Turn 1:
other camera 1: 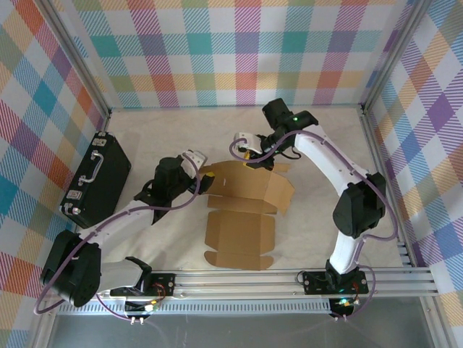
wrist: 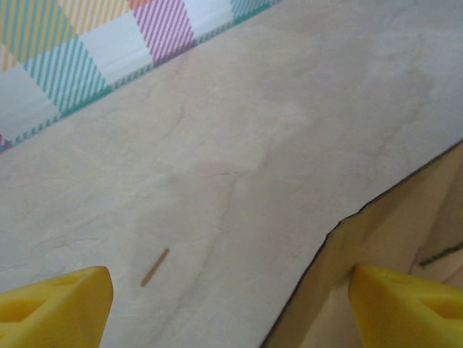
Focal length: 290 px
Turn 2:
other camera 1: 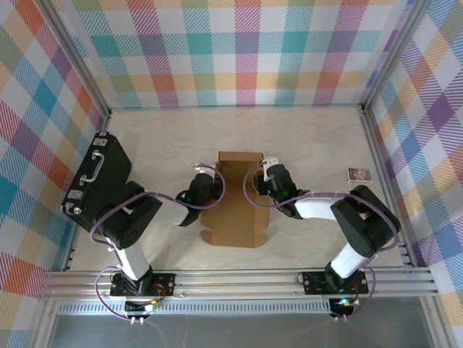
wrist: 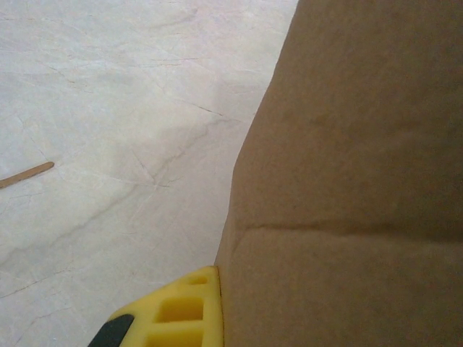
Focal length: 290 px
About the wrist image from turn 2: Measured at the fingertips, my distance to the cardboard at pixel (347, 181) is 6 centimetres.
